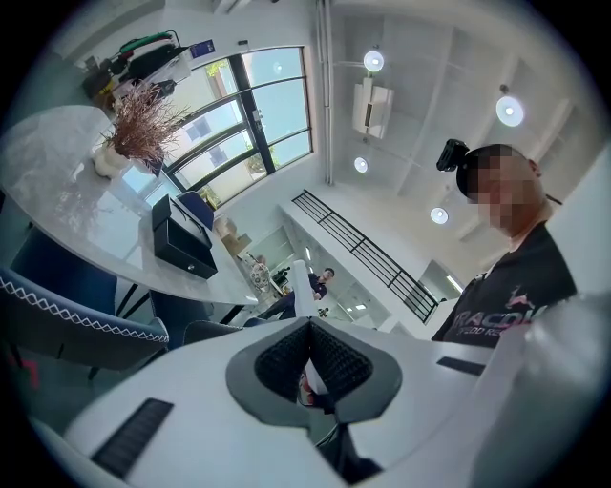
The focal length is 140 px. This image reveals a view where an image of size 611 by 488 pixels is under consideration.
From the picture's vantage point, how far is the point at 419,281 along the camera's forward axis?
11.812 ft

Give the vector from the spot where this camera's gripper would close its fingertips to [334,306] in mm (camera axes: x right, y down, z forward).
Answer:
(1091, 2541, 5548)

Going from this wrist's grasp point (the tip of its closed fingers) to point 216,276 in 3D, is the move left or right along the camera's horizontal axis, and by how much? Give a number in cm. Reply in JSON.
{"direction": "left", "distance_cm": 42.6}

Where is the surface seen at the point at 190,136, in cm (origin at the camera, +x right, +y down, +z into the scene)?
(-259.6, -238.2, 219.2)

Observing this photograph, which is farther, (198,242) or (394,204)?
(394,204)

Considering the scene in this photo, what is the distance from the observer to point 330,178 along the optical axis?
17.183ft

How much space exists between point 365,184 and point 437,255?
360.3 centimetres

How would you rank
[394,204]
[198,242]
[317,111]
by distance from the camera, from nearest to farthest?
[198,242], [317,111], [394,204]

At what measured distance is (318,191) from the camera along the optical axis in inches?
211.61

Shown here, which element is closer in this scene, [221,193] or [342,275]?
[221,193]

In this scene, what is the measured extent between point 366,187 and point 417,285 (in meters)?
3.863

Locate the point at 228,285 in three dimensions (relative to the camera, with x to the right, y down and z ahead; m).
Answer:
(-0.393, 0.205, 0.646)

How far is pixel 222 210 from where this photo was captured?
12.357ft

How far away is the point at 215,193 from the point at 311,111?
3.684 m

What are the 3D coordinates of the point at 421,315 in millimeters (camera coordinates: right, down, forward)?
(3319, 2082, 3325)

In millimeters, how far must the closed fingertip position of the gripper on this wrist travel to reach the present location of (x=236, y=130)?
4295

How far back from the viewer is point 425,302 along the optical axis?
3.404 metres

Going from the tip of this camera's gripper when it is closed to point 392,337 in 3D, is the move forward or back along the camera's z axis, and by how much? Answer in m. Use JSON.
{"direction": "back", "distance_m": 0.043}

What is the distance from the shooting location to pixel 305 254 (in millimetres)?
5897

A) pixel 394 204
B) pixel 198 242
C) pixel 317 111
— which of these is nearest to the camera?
pixel 198 242

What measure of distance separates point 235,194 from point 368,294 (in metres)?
4.973

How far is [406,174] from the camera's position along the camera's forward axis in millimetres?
3624

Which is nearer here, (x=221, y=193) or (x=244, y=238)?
(x=221, y=193)

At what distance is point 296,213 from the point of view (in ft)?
16.434

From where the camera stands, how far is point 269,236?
5486mm

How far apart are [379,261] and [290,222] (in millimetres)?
3388

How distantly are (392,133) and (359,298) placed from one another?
5145 millimetres
